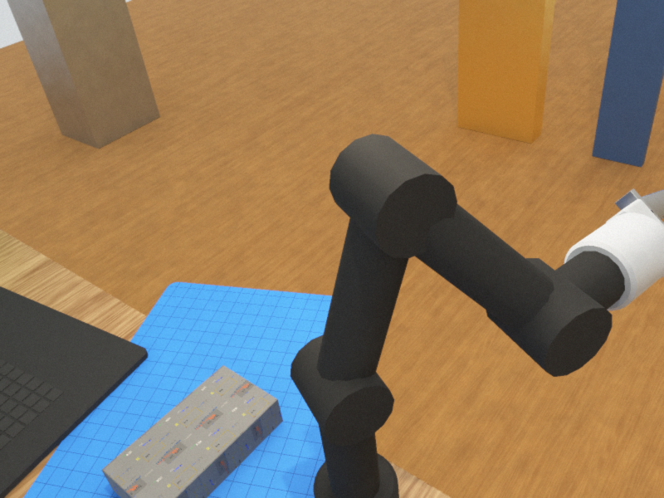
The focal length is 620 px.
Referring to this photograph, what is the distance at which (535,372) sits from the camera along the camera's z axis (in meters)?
1.62

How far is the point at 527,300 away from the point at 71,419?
551 mm

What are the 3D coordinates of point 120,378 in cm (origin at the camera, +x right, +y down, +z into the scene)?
(-26.3, 16.1, 77.2)

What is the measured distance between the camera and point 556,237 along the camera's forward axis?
2057mm

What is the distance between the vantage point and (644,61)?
6.971ft

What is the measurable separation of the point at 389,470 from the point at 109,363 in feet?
1.30

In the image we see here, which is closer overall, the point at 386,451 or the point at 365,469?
the point at 365,469

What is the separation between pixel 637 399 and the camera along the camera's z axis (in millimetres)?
1522

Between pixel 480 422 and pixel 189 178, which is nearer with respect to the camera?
pixel 480 422

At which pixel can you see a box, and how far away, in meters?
(197, 441), 0.648 meters

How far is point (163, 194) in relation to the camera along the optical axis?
2.56m

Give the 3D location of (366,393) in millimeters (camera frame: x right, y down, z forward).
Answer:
(26, 111, 475)

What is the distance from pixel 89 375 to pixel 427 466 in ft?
3.00

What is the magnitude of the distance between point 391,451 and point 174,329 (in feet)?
2.69

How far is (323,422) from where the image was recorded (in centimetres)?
47.5

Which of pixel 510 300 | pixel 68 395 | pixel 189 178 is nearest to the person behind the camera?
pixel 510 300

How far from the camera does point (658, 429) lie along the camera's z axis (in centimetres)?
145.1

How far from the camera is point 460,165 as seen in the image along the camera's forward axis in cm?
248.8
